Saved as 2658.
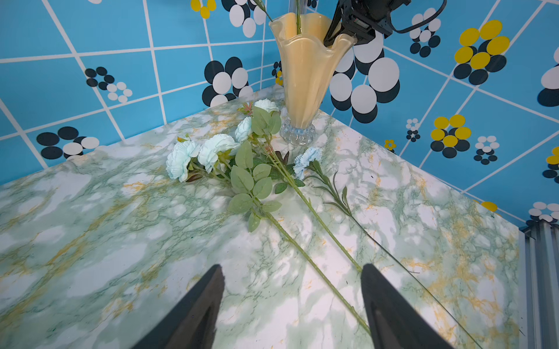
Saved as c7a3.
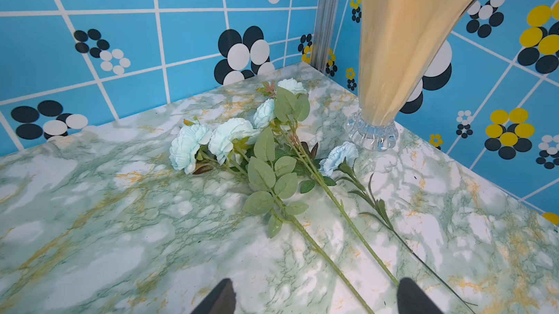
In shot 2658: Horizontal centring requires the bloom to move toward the right.
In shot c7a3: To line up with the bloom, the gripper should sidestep left.
